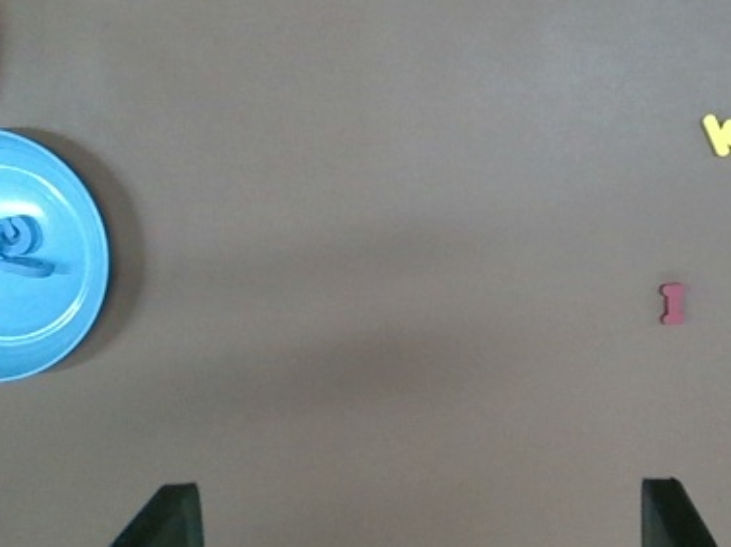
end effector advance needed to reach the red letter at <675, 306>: 41.1 cm
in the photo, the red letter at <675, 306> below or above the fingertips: above
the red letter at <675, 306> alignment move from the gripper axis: right 17.3 cm / down 5.6 cm
